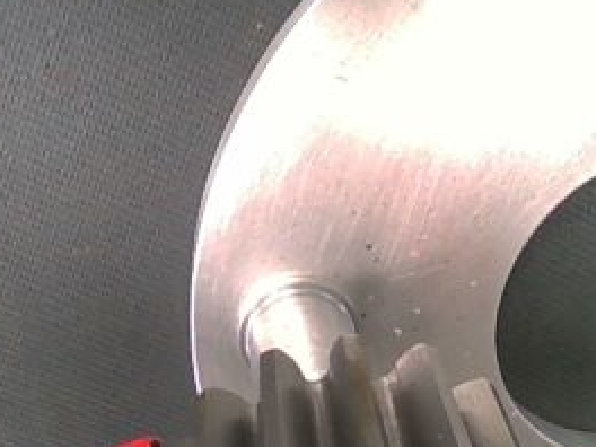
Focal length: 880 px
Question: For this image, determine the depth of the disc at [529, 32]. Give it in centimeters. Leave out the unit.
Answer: 11.7

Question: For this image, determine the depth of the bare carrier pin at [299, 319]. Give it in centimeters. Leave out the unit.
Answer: 12.0

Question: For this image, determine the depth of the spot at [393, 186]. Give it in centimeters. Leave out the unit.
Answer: 12.2

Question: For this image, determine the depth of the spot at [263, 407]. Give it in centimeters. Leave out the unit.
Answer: 8.5

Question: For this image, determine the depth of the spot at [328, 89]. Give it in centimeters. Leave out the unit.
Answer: 11.6

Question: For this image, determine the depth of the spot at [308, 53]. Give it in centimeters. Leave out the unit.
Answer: 11.5

